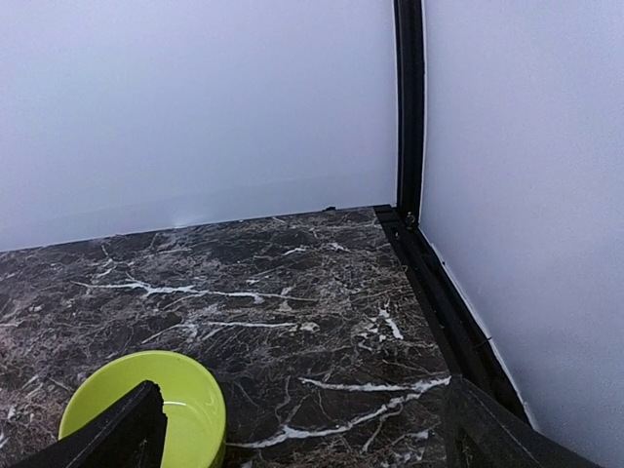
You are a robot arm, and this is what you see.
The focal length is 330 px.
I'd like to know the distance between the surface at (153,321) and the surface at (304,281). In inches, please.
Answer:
Roughly 6 inches.
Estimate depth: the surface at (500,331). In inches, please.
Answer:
The depth is 11 inches.
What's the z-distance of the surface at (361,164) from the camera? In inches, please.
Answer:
19 inches.
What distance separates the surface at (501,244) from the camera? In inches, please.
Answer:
The camera is 11 inches from the surface at (501,244).
